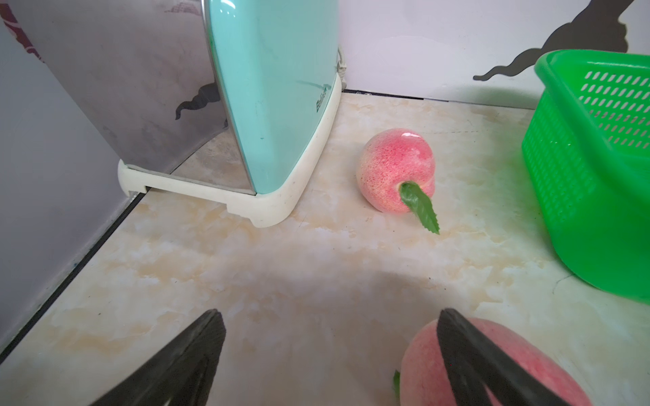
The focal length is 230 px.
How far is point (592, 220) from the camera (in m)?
0.154
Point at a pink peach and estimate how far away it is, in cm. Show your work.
Location: (396, 161)
Edge pixels: (356, 170), (434, 170)
Size in pixels = 434 - 356 = 78 px
Actual size ≈ 6.4 cm
Depth = focal length * actual size / size in pixels = 230 * 6.4 / 78 = 18.9 cm
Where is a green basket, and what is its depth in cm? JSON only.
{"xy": [585, 147], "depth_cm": 14.8}
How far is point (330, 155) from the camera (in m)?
0.278
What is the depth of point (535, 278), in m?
0.185
